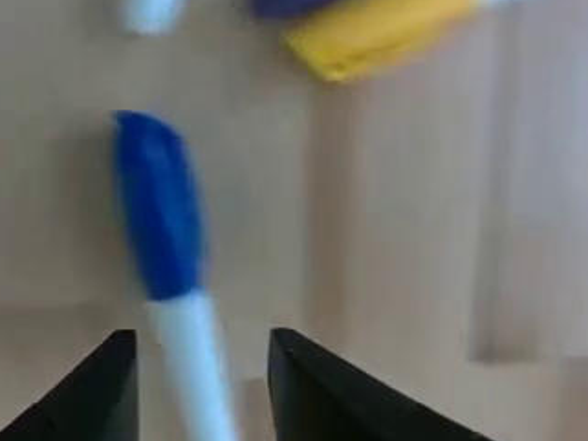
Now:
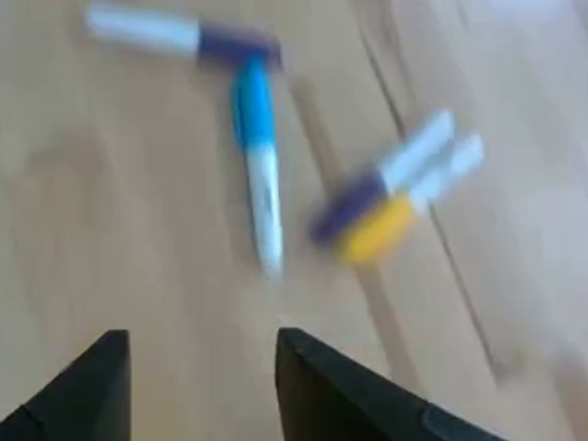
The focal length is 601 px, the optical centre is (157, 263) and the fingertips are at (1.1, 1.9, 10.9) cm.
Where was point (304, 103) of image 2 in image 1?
out of view
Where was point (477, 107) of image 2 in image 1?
out of view
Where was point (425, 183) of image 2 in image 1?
out of view
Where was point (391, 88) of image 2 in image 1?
out of view
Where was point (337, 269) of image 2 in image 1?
[279, 71]
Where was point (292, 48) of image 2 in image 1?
out of view
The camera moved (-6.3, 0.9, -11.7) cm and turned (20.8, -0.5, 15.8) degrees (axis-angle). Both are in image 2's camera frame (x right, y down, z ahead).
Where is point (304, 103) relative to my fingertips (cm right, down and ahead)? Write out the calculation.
Same point in image 1: out of view, so can't triangulate
Estimated depth ≈ 26.9 cm
Right of the camera = (x - centre x) × depth / focal length = (304 - 157) × 26.9 / 601 = 6.6 cm
Down from the camera = (y - centre y) × depth / focal length = (103 - 263) × 26.9 / 601 = -7.2 cm
From the fingertips = (right, down, depth) - fingertips = (6.6, -7.2, 26.9) - (1.1, 1.9, 10.9) = (5.5, -9.1, 16.0) cm
Would the fingertips close on that exact spot? no
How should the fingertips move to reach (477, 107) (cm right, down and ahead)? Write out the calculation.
Same point in image 1: out of view, so can't triangulate
Estimated depth ≈ 27.9 cm
Right of the camera ≈ 15.0 cm
Down from the camera ≈ -7.3 cm
From the fingertips = (right, down, depth) - fingertips = (15.0, -7.3, 27.9) - (1.1, 1.9, 10.9) = (13.9, -9.2, 17.0) cm
Would the fingertips close on that exact spot? no
